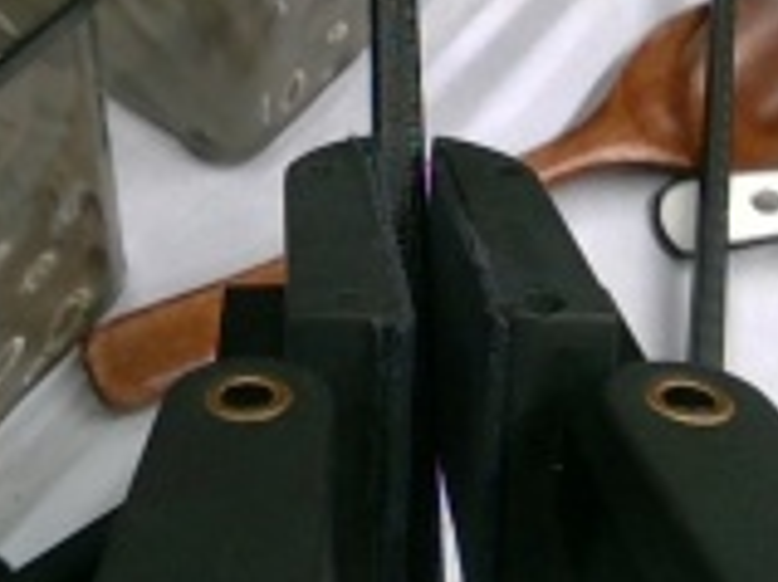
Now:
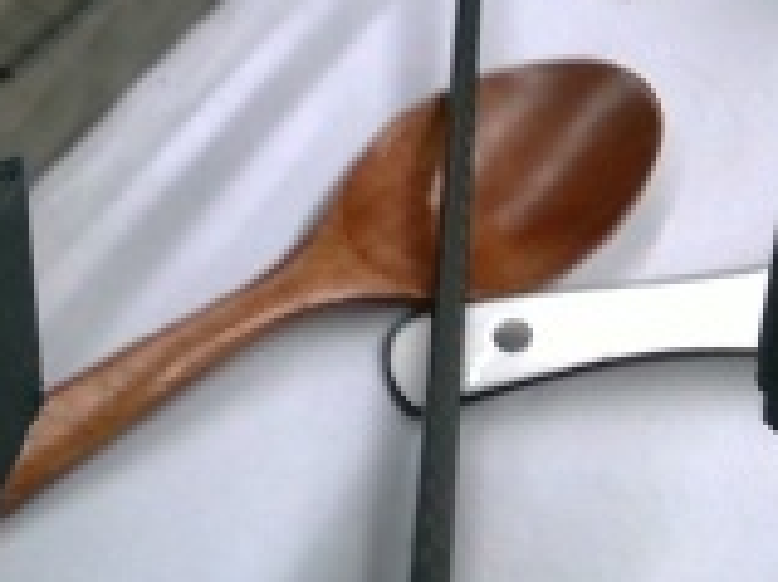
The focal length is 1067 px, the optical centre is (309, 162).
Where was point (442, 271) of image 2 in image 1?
[710, 146]
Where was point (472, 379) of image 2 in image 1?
[734, 232]
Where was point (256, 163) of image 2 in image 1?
[537, 53]
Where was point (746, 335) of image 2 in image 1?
out of view
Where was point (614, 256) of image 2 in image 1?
out of view
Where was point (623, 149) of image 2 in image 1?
out of view
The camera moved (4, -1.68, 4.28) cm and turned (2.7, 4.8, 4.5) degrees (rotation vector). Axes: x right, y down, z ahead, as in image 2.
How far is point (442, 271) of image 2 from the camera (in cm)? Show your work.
Same point in image 1: (710, 146)
Lens distortion: small
Without the rotation = (710, 146) rotated by (-2.7, -4.8, -4.5) degrees = (610, 169)
Disparity in x = 610 - 442 = 168 px
Pixels from centre = 610 - 309 = 301 px
Depth = (focal length * move right - pixels from centre * move ahead) / disparity = (1067 * 4 - 301 * 4.28) / 168 = (4268 - 1288.28) / 168 = 2979.72 / 168 = 17.7 cm
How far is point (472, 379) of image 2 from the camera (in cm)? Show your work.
Same point in image 1: (734, 232)
Lens distortion: small
Without the rotation = (734, 232) rotated by (-2.7, -4.8, -4.5) degrees = (641, 251)
Disparity in x = 641 - 472 = 169 px
Pixels from centre = 641 - 309 = 332 px
Depth = (focal length * move right - pixels from centre * move ahead) / disparity = (1067 * 4 - 332 * 4.28) / 169 = (4268 - 1420.96) / 169 = 2847.04 / 169 = 16.8 cm
